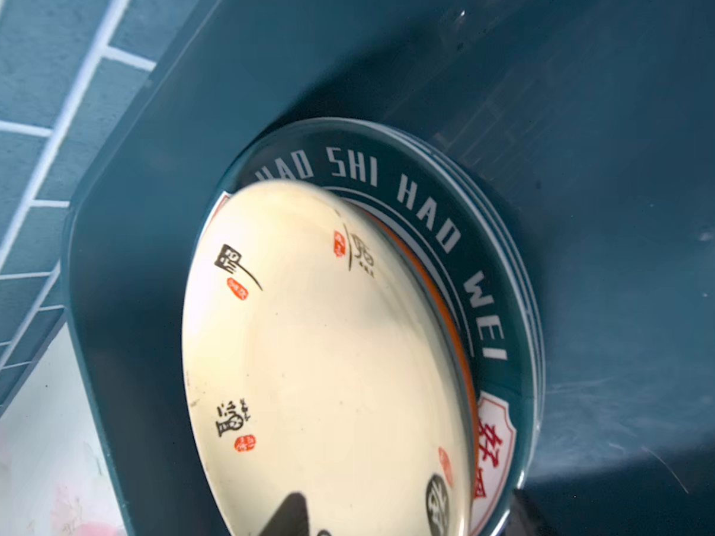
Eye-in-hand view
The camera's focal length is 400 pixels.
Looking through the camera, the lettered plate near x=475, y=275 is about 13.0cm away.
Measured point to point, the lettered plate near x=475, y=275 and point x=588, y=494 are 8.9cm apart.
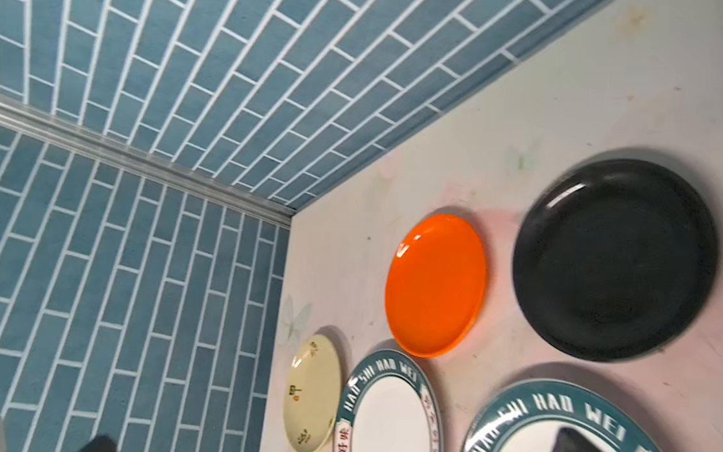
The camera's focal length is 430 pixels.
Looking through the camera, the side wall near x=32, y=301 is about 62.6cm away.
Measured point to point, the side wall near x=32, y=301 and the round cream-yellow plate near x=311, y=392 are 44.4cm apart.
